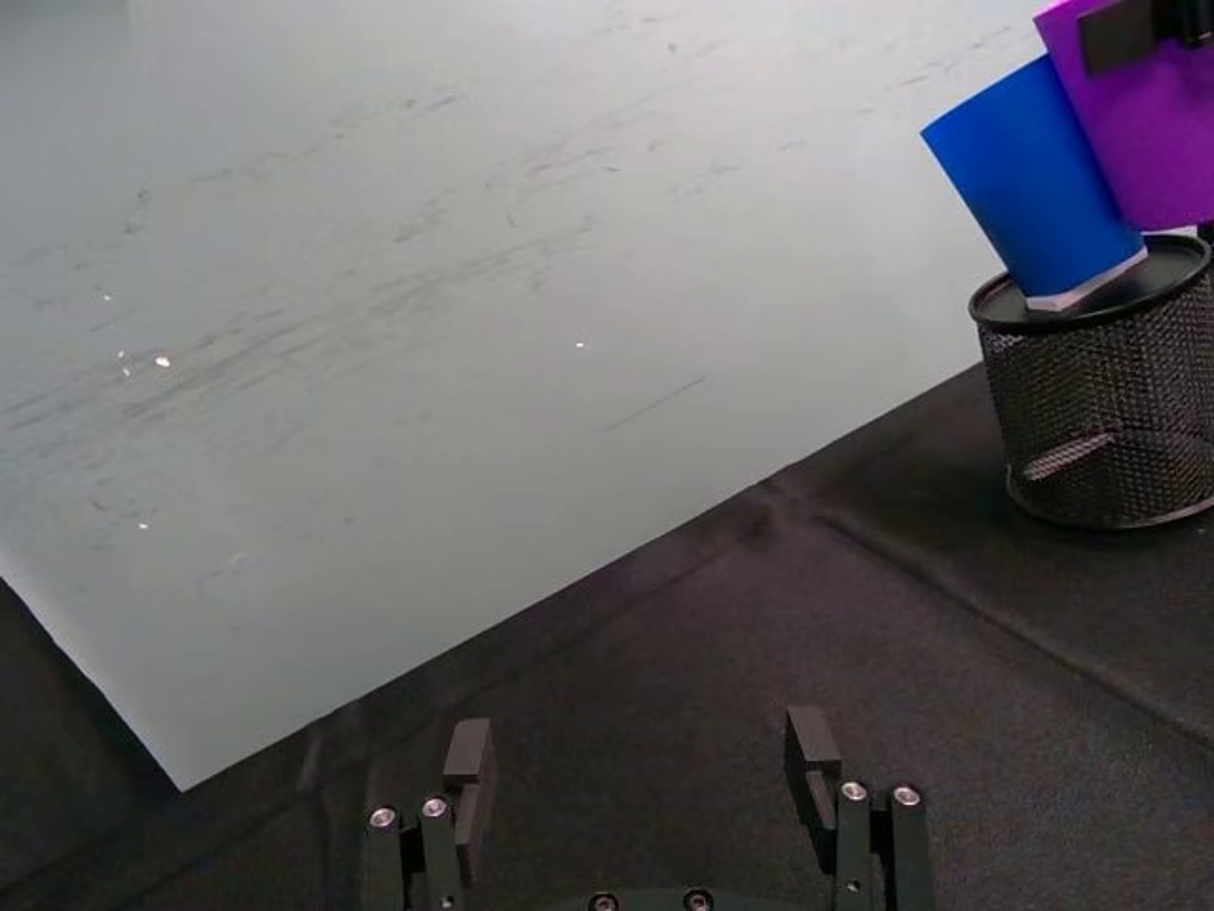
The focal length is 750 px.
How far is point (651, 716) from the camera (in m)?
0.326
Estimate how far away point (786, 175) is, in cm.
72.8
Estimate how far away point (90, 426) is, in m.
0.592
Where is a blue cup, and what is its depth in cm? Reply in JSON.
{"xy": [1013, 150], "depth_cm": 26.6}
